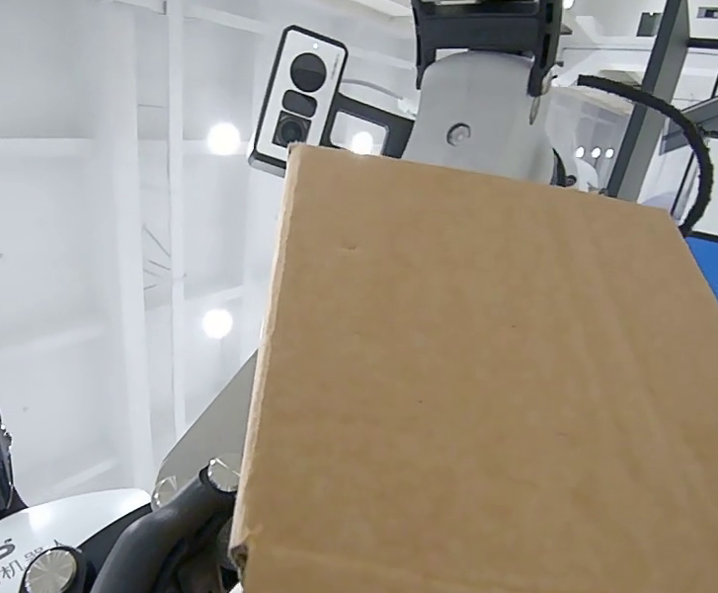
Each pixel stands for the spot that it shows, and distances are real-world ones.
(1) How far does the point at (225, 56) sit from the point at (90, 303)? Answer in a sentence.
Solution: Measured in 3D, the distance from the point at (90, 303) to the point at (225, 56) is 2.32 m.
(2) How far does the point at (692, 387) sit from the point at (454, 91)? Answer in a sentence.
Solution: Measured in 3D, the distance from the point at (454, 91) to the point at (692, 387) is 0.14 m.
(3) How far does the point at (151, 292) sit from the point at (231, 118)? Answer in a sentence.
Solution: Measured in 3D, the distance from the point at (231, 118) to the point at (151, 292) is 1.65 m.
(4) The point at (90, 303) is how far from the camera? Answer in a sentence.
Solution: Measured from the camera, the point at (90, 303) is 3.40 m away.
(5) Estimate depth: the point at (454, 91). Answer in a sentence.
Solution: In this image, the depth of the point at (454, 91) is roughly 0.19 m.
